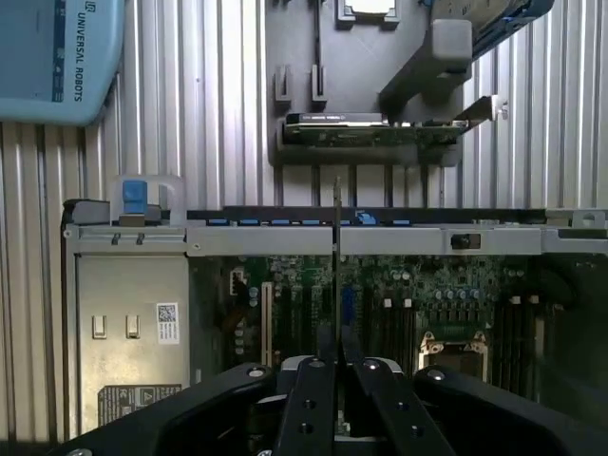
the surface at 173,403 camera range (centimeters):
8.8
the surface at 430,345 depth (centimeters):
39.1
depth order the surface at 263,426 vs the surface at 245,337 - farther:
surface at 245,337
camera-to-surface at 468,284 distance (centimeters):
39.4
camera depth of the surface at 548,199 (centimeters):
41.8
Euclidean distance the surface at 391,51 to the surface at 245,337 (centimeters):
33.3
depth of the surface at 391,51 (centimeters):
38.9
